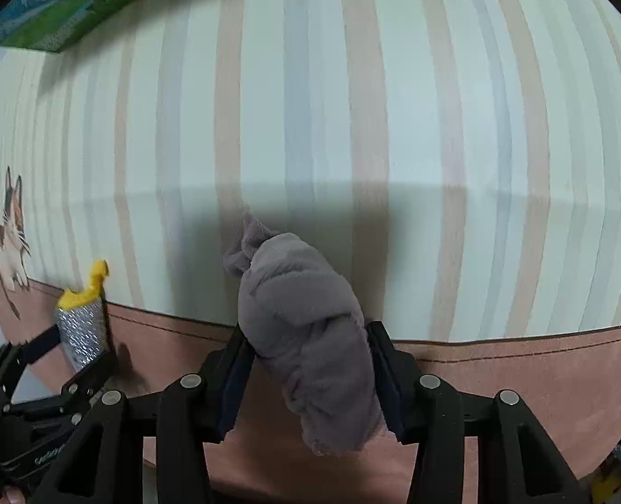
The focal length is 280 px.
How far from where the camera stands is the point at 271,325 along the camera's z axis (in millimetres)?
89

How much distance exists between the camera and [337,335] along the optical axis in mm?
86

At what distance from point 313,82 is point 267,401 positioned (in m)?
0.183

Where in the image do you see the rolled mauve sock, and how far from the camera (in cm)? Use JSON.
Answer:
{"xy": [311, 334], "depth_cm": 8.8}

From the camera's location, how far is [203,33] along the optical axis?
0.114 meters

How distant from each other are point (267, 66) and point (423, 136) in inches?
3.23

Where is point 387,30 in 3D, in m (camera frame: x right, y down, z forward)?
(0.037, -0.107, 0.099)

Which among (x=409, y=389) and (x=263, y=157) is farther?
(x=263, y=157)

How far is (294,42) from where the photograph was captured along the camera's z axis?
0.356 ft

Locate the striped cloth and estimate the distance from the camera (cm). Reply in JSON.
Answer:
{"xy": [402, 108], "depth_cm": 10.8}

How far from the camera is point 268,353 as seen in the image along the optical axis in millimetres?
92

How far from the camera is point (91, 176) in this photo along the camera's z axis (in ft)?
0.496

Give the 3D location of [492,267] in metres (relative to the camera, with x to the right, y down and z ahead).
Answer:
(0.089, 0.007, 0.116)

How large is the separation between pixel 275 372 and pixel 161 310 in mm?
107

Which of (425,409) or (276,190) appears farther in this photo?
(276,190)

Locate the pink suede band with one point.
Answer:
[537,370]

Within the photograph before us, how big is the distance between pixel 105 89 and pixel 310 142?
0.532ft

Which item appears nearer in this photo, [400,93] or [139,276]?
[400,93]

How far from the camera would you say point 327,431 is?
0.287 feet

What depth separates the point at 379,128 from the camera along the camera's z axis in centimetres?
11.2
